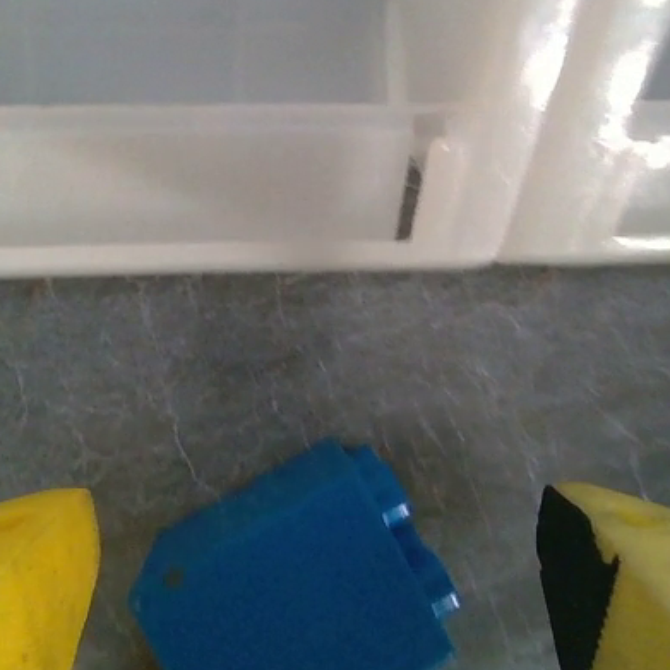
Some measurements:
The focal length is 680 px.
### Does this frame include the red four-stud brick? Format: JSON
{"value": false}

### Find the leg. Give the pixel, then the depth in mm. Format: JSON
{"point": null, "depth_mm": null}

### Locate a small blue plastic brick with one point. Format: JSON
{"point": [278, 586]}

